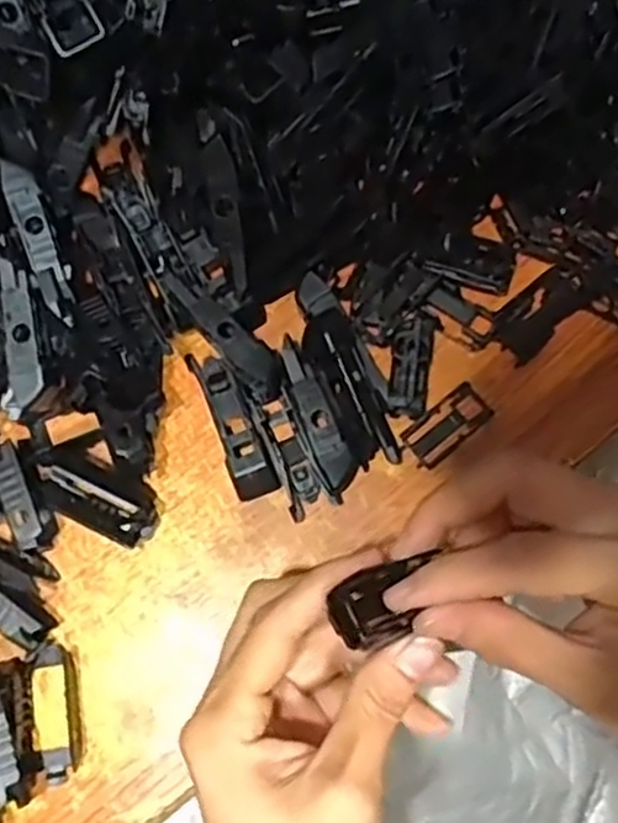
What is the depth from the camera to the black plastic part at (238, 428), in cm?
34.6
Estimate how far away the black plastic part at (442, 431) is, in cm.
34.8
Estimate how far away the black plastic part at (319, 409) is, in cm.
34.4
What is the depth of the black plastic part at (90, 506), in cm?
34.1
